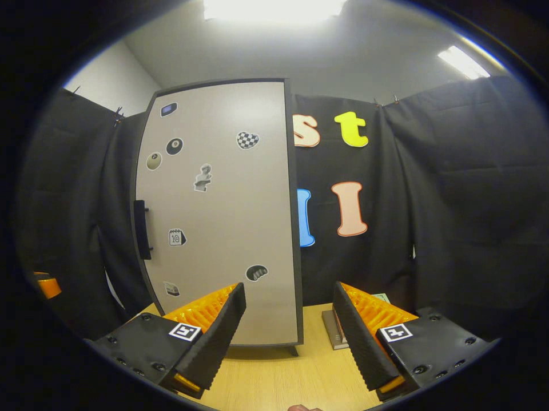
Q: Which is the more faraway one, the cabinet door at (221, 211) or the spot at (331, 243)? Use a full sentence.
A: Measured from the camera, the farther of the cabinet door at (221, 211) and the spot at (331, 243) is the spot at (331, 243).
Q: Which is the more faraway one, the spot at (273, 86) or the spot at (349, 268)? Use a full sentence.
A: Measured from the camera, the farther of the spot at (273, 86) and the spot at (349, 268) is the spot at (349, 268).
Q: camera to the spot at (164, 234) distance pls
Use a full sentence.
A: Measured from the camera, the spot at (164, 234) is 35 cm away.
